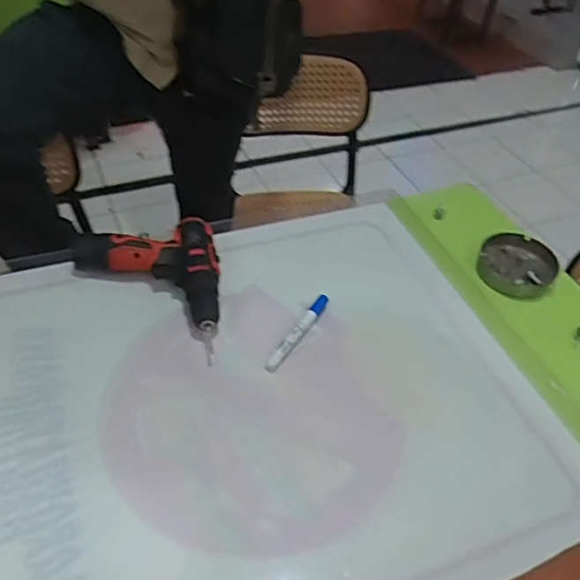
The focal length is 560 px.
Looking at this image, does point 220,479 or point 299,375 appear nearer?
point 220,479

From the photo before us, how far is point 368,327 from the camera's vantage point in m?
0.771

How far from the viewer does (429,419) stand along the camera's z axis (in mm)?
681

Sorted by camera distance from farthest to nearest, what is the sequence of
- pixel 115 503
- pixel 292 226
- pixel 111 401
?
pixel 292 226
pixel 111 401
pixel 115 503

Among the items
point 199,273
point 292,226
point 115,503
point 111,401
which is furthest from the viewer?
point 292,226

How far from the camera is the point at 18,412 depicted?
25.50 inches

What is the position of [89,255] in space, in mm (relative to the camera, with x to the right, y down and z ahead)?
(-275, -48, 770)

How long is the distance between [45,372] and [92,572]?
0.252 m

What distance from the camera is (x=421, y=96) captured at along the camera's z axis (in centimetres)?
270.3

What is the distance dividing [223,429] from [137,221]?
1.350 m

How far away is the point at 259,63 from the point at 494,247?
19.28 inches

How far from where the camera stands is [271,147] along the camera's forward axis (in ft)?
7.185

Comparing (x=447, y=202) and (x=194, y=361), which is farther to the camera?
(x=447, y=202)

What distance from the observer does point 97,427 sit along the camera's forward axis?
64.1cm

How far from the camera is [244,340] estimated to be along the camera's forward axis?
0.761 meters

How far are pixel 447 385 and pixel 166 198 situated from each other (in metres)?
1.437

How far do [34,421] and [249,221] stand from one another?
0.900m

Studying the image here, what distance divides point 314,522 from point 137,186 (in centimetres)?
186.0

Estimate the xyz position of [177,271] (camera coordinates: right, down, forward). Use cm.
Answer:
(-15.2, -2.6, 75.9)

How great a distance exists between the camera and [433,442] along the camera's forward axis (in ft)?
2.159

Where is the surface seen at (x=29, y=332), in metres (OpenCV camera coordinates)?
(-0.335, 0.055, 0.722)

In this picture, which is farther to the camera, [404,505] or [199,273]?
[199,273]

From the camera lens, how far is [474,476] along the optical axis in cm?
63.0
